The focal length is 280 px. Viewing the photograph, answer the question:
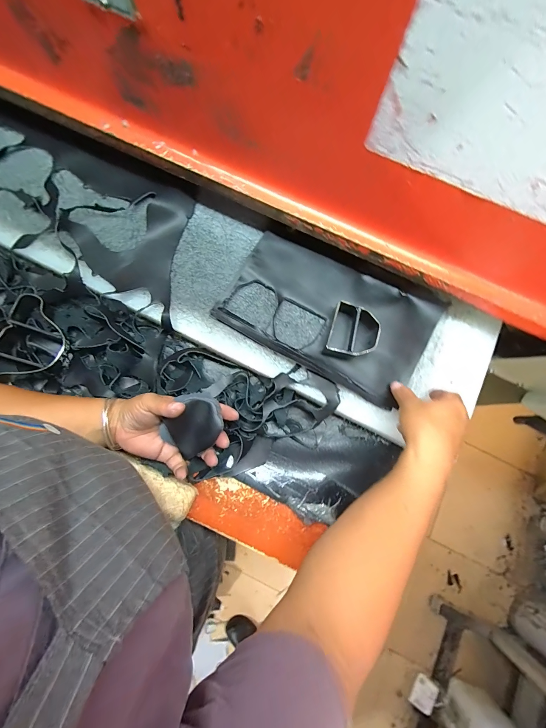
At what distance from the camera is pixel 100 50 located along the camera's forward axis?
299mm

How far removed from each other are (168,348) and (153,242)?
0.161m

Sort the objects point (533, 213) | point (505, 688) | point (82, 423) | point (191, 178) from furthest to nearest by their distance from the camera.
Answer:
1. point (505, 688)
2. point (191, 178)
3. point (82, 423)
4. point (533, 213)

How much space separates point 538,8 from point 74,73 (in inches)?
17.28

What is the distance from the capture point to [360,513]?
299mm

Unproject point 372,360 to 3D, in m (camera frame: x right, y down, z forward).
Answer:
(0.147, -0.005, 0.418)

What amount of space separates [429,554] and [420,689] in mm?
509

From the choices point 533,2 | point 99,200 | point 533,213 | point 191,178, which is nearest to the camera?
point 533,2

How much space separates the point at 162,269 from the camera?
0.423 meters

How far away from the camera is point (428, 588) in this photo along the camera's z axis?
1.320 metres

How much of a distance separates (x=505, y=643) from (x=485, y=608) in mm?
117

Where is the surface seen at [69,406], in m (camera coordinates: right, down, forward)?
(-0.245, 0.051, 0.340)

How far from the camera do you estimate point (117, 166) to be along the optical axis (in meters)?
0.444

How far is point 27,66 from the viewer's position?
34.5cm

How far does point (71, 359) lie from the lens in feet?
1.367

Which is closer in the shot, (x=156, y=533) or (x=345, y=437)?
(x=156, y=533)

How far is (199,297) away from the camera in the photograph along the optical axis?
0.424m

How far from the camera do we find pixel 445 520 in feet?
4.556

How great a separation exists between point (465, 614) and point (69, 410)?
71.52 inches

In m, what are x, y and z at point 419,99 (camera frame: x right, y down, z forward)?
(0.119, -0.215, 0.229)

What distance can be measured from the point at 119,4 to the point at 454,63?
292mm

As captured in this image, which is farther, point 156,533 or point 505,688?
point 505,688

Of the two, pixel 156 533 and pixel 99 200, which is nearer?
pixel 156 533
